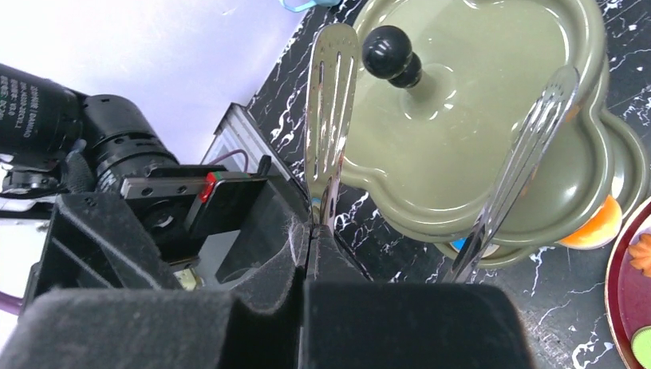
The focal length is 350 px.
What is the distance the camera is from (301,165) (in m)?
0.666

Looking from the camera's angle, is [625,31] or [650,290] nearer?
[650,290]

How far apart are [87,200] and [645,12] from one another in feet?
1.755

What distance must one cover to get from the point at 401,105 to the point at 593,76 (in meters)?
0.118

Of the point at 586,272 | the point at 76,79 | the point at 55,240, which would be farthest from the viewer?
the point at 76,79

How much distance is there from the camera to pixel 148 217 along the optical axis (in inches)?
7.98

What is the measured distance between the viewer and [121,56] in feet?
2.067

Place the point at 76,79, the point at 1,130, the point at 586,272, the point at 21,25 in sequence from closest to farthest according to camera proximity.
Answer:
the point at 1,130, the point at 586,272, the point at 21,25, the point at 76,79

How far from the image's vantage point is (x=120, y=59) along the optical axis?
0.633 m

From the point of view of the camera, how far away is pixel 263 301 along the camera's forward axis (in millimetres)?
69

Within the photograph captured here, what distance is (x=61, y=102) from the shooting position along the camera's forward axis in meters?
0.209

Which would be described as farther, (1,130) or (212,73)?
(212,73)

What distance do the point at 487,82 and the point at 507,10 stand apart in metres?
0.048

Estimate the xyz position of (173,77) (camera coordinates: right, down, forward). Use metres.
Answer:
(-0.309, -0.218, 0.707)

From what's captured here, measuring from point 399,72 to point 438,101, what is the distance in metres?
0.059

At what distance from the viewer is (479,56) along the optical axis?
23.3cm

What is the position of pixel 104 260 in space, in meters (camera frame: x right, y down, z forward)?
(-0.095, 0.033, 0.148)

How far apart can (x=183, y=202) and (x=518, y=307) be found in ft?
0.687

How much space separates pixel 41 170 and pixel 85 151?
26 mm

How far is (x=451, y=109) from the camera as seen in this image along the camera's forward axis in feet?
0.787

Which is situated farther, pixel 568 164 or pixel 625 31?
pixel 625 31

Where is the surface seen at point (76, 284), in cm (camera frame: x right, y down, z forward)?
(-12.1, 4.9, 16.8)

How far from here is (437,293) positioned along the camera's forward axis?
1.30 inches
